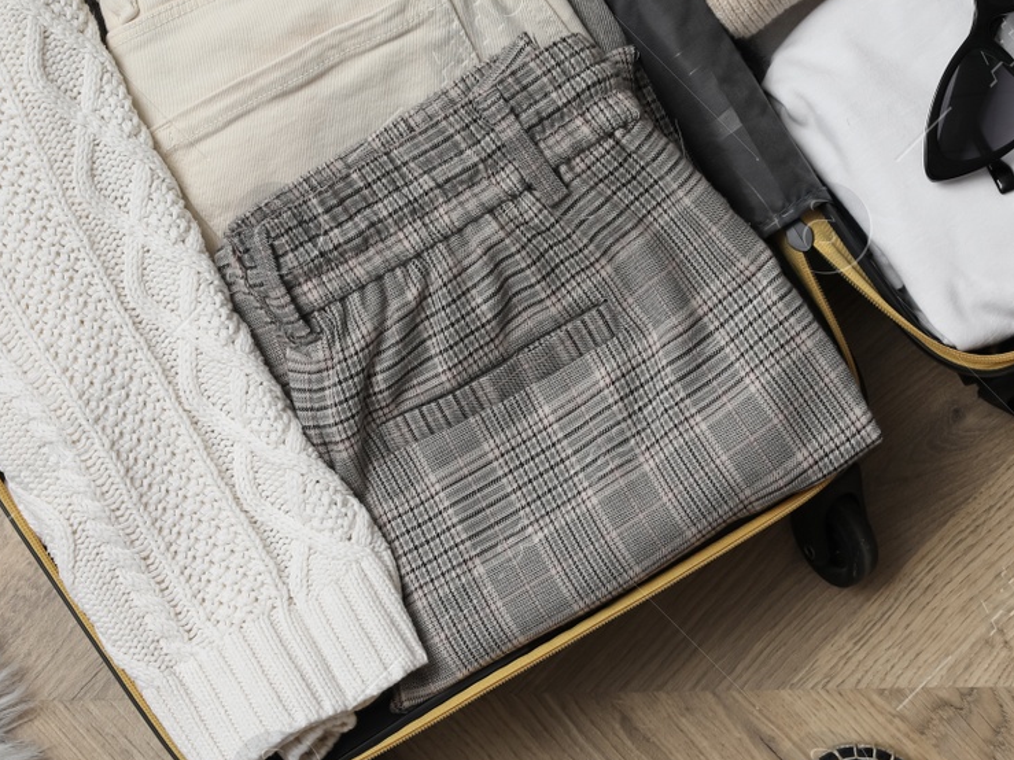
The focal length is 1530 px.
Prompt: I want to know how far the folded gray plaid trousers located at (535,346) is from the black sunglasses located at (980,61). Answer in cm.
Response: 23.9

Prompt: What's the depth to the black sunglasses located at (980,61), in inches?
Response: 27.3

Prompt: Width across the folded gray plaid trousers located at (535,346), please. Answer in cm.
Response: 24.0

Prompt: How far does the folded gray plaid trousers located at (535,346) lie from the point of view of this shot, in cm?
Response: 71.6

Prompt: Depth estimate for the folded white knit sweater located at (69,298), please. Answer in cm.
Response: 69.5

